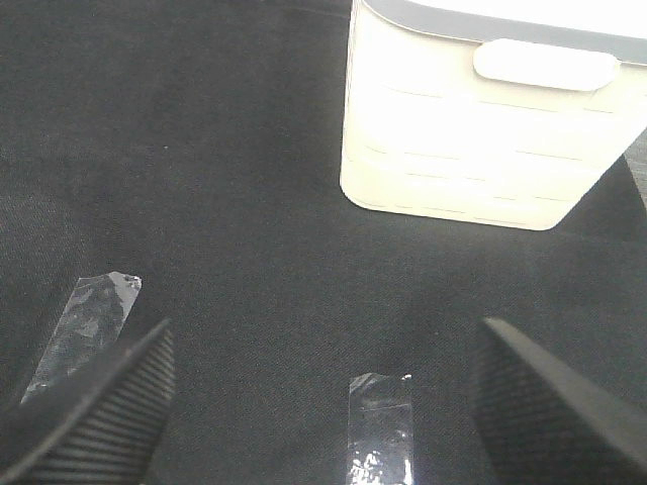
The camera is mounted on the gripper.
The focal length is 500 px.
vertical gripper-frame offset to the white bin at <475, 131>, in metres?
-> 0.003 m up.
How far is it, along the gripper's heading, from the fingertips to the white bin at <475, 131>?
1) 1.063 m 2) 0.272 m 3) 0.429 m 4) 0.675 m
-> 2
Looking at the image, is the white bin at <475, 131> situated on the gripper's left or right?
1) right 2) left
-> 1
